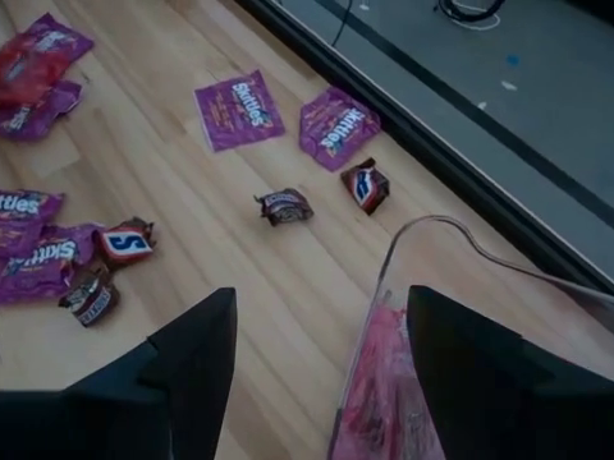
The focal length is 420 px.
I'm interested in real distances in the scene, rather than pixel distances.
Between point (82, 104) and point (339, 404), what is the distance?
0.369 meters

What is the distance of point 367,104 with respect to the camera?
1.360ft

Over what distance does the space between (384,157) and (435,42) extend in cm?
168.9

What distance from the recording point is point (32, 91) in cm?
39.4

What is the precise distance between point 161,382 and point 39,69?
47.1cm

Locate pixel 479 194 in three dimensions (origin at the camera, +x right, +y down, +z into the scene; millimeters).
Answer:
(148, -30, 372)

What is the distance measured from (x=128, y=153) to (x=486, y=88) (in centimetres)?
167.3

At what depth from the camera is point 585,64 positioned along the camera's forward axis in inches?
71.75

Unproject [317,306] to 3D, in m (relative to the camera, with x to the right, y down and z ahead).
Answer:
(0.008, 0.059, 0.322)

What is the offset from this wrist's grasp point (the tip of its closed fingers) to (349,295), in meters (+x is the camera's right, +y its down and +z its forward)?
(0.031, 0.032, 0.219)

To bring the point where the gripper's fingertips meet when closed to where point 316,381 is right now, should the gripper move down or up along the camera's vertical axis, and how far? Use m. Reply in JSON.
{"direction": "down", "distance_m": 0.088}

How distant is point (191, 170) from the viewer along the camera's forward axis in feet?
1.226

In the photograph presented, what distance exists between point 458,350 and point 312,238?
273 millimetres

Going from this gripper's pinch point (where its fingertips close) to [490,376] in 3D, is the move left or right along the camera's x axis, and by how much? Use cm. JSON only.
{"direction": "right", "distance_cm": 2.8}

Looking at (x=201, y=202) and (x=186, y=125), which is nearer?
(x=201, y=202)

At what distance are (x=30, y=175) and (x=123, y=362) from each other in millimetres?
372

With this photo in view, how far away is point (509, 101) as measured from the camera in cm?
168.7

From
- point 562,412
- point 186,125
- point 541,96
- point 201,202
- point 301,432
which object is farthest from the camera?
point 541,96

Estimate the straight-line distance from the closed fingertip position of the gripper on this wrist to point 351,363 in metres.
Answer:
0.207

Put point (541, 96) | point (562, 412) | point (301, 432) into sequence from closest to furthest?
point (562, 412)
point (301, 432)
point (541, 96)

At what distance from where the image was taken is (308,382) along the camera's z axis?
294 mm

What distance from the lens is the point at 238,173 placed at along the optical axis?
1.235 feet

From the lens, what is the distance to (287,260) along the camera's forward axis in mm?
339

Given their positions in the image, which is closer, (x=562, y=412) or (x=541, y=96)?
(x=562, y=412)

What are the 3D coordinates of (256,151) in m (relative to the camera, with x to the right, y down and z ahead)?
(-0.048, -0.074, 0.391)

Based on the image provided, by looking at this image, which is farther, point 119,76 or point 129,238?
point 119,76

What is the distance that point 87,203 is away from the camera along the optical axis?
0.348 m
